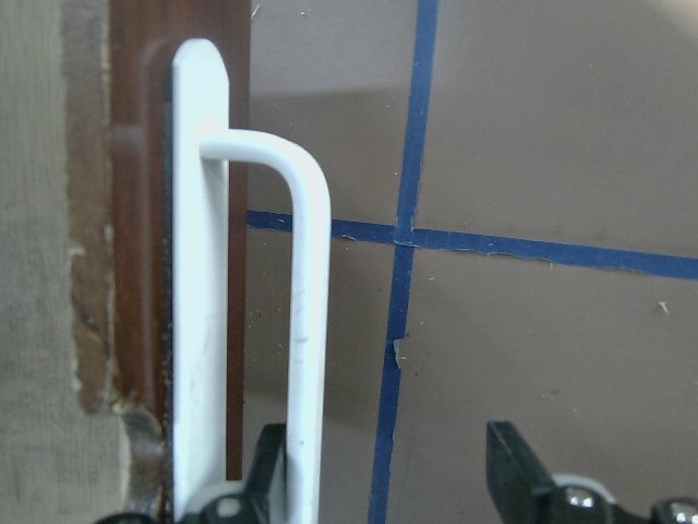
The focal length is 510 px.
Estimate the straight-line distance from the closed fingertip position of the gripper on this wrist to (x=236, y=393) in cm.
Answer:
5.4

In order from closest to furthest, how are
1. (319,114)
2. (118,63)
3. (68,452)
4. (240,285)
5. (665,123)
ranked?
(118,63) → (68,452) → (240,285) → (665,123) → (319,114)

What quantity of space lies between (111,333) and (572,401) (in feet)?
0.697

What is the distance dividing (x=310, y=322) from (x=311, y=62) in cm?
18.0

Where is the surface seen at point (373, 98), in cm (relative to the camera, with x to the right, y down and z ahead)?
(1.2, -8.4, 25.6)

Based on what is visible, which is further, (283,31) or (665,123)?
(283,31)

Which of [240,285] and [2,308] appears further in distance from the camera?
[240,285]

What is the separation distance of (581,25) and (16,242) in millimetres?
235

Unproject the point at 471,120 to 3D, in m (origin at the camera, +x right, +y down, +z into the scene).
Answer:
(0.058, -0.069, 0.244)

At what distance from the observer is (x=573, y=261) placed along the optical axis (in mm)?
239

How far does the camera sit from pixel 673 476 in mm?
237

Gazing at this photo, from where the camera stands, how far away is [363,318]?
0.890ft

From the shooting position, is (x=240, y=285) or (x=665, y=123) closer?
(x=240, y=285)

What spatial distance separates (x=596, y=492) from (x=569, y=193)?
0.516 ft

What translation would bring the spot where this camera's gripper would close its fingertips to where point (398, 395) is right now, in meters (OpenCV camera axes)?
(0.014, 0.013, 0.110)

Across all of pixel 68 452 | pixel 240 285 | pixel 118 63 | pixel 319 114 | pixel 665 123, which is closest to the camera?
pixel 118 63

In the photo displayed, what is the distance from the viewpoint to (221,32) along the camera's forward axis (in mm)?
140

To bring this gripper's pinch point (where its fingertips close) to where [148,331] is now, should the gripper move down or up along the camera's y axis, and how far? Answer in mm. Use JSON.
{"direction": "up", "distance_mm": 41}

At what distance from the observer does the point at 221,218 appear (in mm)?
138

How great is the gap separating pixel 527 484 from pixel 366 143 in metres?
0.184

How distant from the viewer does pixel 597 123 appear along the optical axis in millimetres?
229

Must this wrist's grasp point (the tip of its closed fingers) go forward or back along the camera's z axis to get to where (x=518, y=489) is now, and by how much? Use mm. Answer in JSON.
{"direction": "back", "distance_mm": 36}

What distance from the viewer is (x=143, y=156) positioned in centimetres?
11.9

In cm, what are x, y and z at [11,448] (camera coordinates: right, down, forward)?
(-9.6, 5.2, 14.2)

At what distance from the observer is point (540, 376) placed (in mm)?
249

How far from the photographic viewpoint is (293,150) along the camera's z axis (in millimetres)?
125

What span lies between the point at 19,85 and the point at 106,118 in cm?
2.3
